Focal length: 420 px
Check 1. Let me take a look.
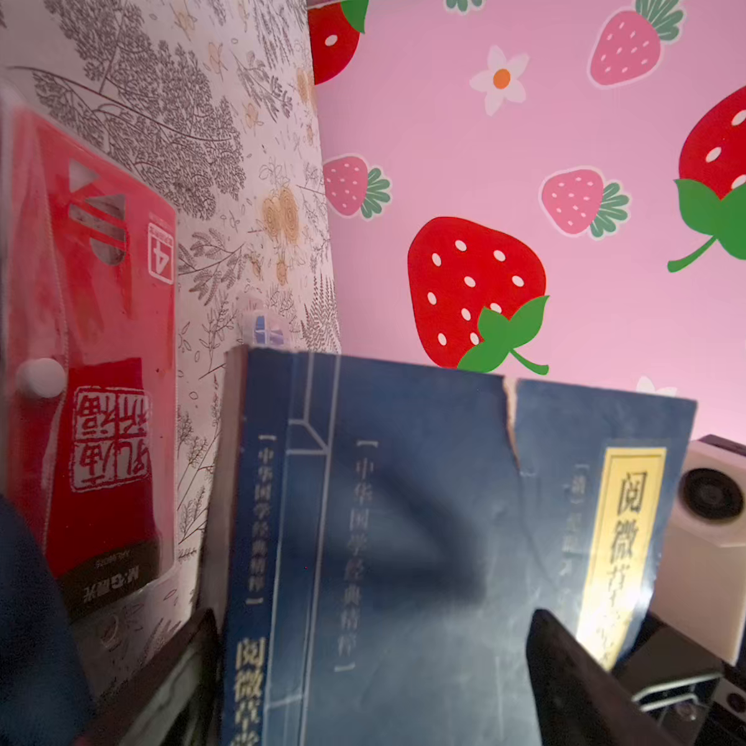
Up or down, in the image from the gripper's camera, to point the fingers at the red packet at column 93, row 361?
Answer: Up, in its own frame.
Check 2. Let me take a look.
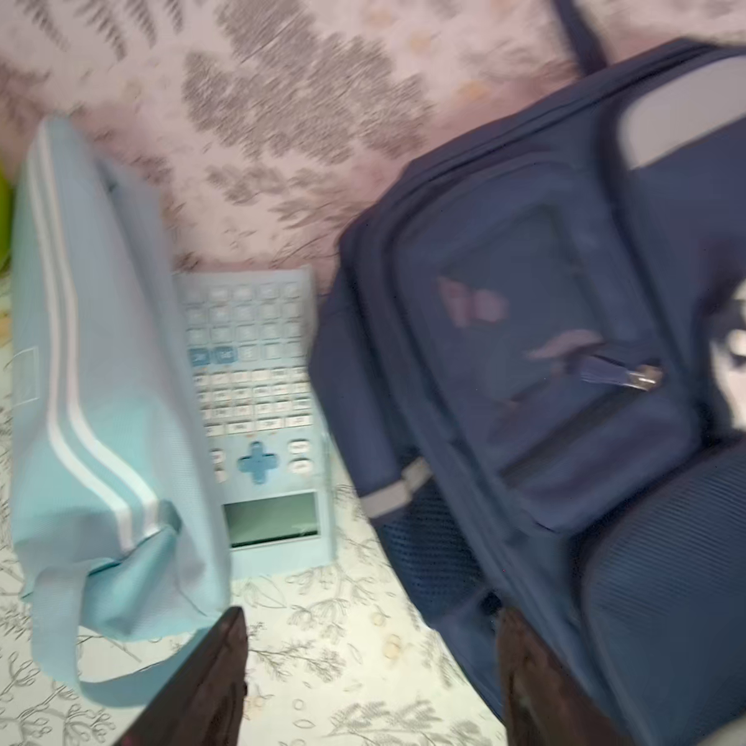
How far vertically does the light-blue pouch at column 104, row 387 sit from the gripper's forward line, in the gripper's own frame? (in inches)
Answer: Looks like 0.3 inches up.
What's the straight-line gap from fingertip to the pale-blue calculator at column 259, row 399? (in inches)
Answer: About 6.6 inches straight-line.
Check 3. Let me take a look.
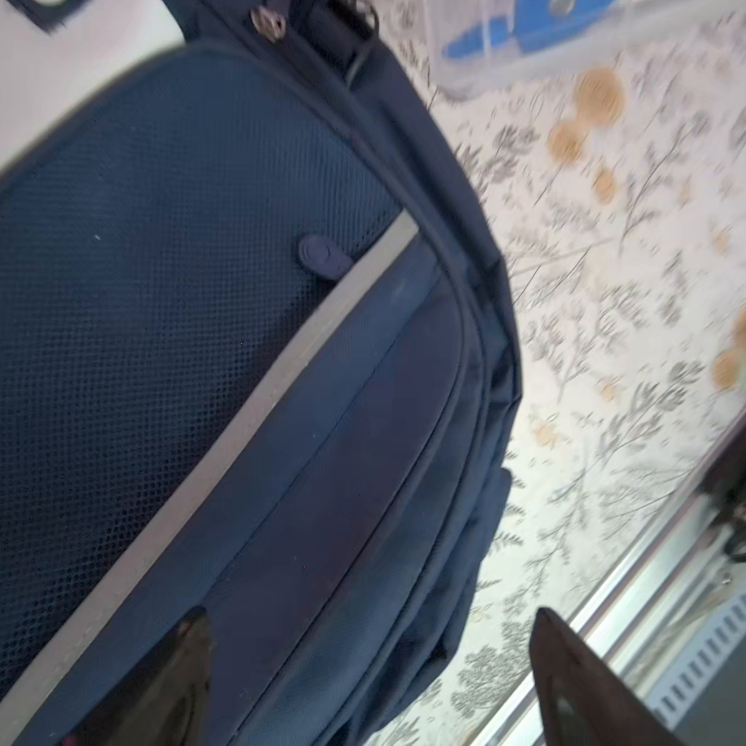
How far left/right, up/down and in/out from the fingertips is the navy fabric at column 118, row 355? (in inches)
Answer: 3.1 inches left, 1.5 inches up and 2.5 inches forward to reach the navy fabric at column 118, row 355.
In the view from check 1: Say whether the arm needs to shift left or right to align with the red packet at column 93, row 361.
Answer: Left, I think.
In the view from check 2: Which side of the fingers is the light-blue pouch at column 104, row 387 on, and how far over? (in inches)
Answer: It's 4.5 inches left.
